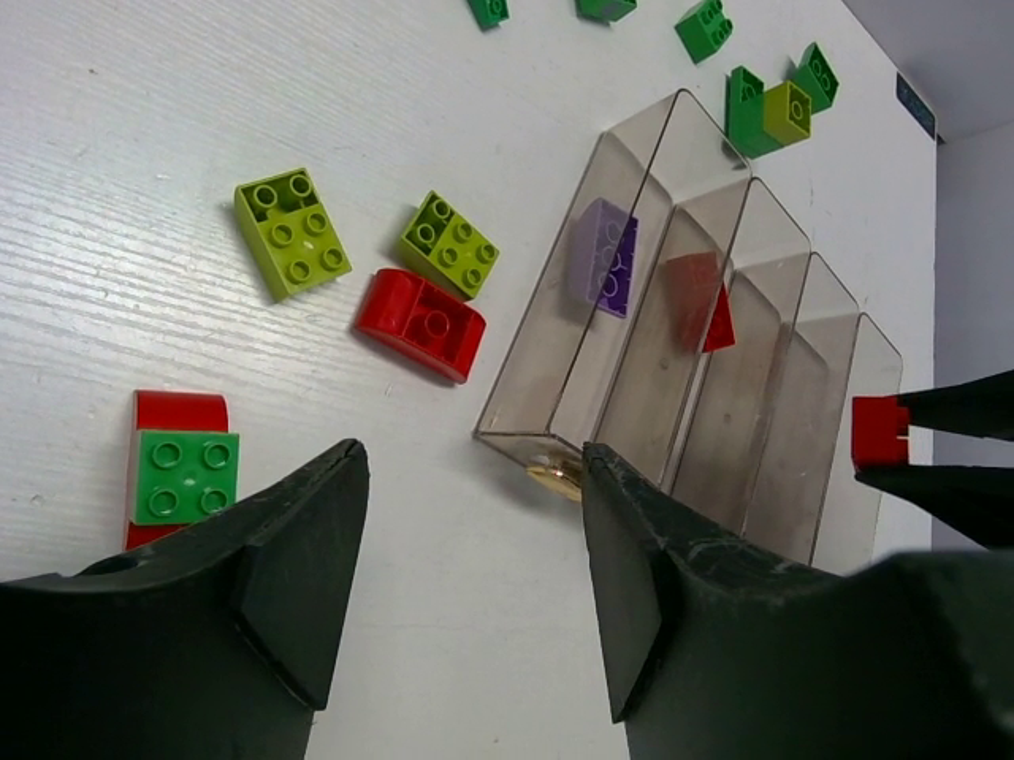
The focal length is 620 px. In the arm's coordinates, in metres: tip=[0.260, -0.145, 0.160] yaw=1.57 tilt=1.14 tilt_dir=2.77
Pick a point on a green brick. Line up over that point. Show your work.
Green brick: pixel (287, 228)
Spot straight below the gripper: (272, 459)
Error right in the image ≈ -0.007 m (measured in the arm's xy plane; from this camera angle, the point appears right of the landing spot)
Error up in the image ≈ 0.093 m
Image right, in the arm's axes = (cos(yaw), sin(yaw)) = (cos(1.57), sin(1.57)) = (0.001, 1.000)
Image up, in the arm's axes = (-sin(yaw), cos(yaw)) = (-1.000, 0.001)
Move = error right × image right + error up × image up = -0.007 × (0.001, 1.000) + 0.093 × (-1.000, 0.001) = (-0.093, -0.007) m
New position = tip + move = (0.260, -0.145) + (-0.093, -0.007) = (0.167, -0.152) m
Length of the move = √((-0.093)² + (-0.007)²) = 0.093 m
Lined up to begin with (within 0.02 m)? 0.093 ≥ 0.02, so no
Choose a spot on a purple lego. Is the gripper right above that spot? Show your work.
Purple lego: pixel (599, 268)
Spot straight below the gripper: (272, 459)
Error right in the image ≈ 0.166 m
Error up in the image ≈ 0.108 m
Image right, in the arm's axes = (cos(yaw), sin(yaw)) = (cos(1.57), sin(1.57)) = (0.001, 1.000)
Image up, in the arm's axes = (-sin(yaw), cos(yaw)) = (-1.000, 0.001)
Move = error right × image right + error up × image up = 0.166 × (0.001, 1.000) + 0.108 × (-1.000, 0.001) = (-0.108, 0.166) m
New position = tip + move = (0.260, -0.145) + (-0.108, 0.166) = (0.152, 0.021) m
Length of the move = √((-0.108)² + 0.166²) = 0.198 m
Lined up (within 0.02 m)? 0.198 ≥ 0.02, so no
